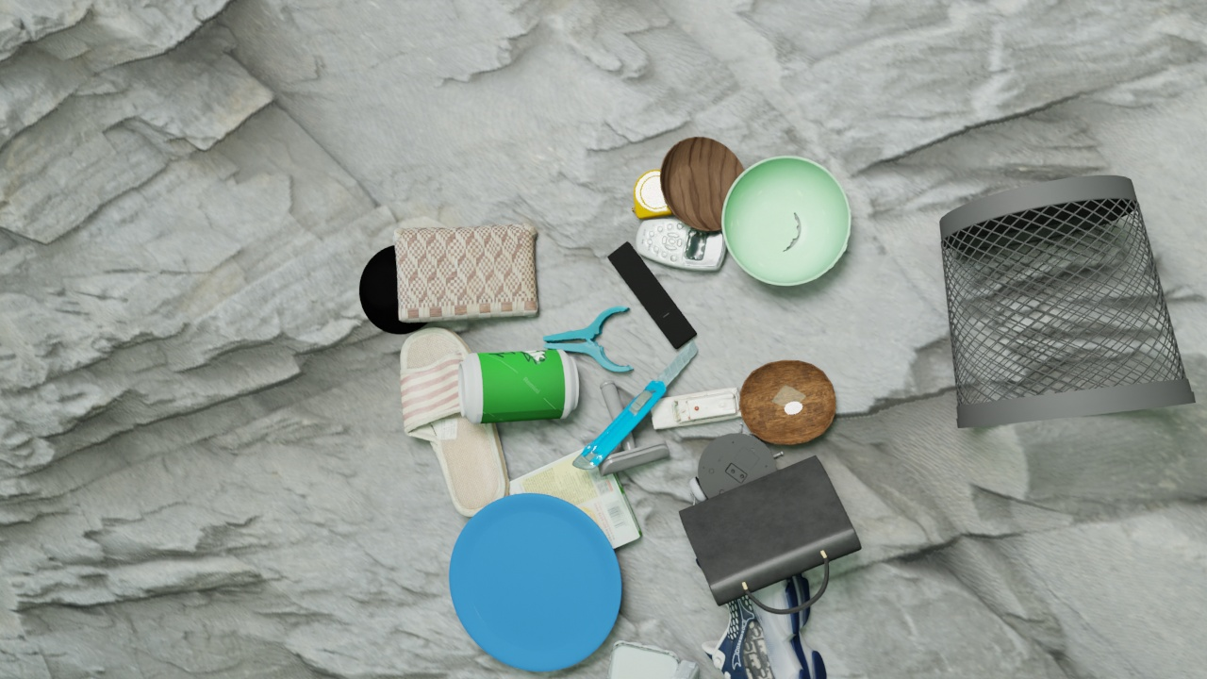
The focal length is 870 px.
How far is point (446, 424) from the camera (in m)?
1.103
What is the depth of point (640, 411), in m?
1.056
